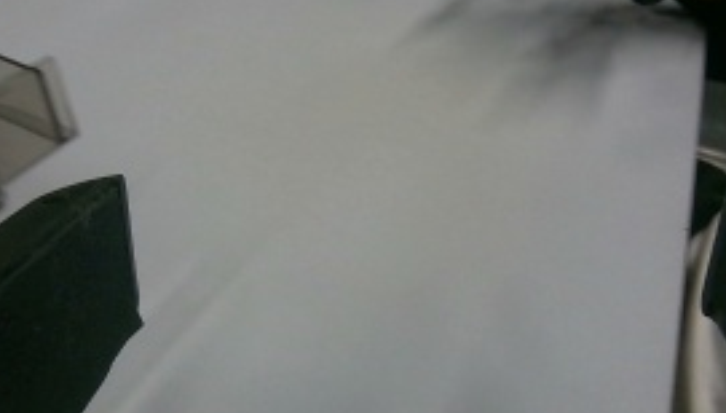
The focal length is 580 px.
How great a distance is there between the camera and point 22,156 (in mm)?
181

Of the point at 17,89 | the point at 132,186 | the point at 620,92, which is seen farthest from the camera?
the point at 620,92

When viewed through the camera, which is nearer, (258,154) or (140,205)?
(140,205)

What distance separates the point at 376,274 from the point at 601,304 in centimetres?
9.1

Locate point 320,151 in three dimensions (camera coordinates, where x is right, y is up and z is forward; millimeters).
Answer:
(-22, 29, 304)

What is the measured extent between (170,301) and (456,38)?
26.7cm

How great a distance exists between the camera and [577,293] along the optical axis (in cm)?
23.8

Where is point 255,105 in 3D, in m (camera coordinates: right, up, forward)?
(-0.062, 0.058, 0.335)

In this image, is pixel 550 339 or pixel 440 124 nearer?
pixel 550 339

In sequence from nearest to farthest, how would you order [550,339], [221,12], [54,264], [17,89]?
[54,264] → [17,89] → [550,339] → [221,12]

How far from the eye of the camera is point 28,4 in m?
0.428

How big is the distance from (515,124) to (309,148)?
0.116 metres

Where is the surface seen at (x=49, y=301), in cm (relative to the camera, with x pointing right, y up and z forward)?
(-3.7, -1.1, 6.9)

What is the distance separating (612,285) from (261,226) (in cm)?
15.2

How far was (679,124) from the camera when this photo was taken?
12.89 inches

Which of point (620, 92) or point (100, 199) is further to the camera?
point (620, 92)

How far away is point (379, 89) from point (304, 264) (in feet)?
0.468

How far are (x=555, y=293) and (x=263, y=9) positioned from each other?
305 mm

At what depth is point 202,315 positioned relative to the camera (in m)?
0.227

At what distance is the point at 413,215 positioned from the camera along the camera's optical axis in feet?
0.886

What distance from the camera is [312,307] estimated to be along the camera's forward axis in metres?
0.231

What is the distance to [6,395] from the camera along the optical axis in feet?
0.206

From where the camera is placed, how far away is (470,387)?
20.7 cm
